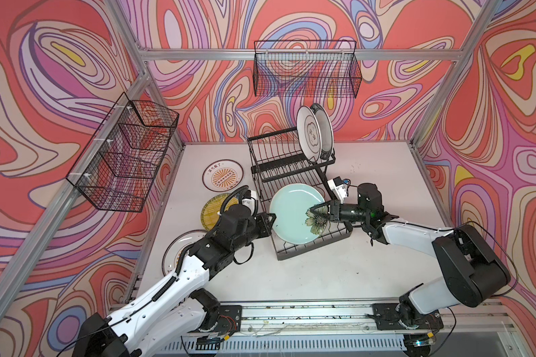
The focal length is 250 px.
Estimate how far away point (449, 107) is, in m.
1.02
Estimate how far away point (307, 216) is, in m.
0.81
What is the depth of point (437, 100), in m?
1.06
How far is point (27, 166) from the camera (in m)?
0.53
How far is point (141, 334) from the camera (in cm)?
43.2
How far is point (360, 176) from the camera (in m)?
1.14
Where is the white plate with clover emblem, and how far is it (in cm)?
(309, 131), 87.5 cm
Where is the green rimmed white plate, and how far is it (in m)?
(317, 108), 0.860 m
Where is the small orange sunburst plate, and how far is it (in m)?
(221, 175), 1.096 m
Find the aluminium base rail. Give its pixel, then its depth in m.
(327, 328), 0.744 m
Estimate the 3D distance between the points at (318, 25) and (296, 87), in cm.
25.3
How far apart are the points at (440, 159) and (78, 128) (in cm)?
130.3
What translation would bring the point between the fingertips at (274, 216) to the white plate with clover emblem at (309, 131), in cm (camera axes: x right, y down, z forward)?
12.0, -28.5, 8.7
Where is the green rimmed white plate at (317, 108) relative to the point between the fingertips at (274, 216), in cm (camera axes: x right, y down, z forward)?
14.8, -36.2, 7.2
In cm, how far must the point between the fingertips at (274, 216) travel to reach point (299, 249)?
17.6
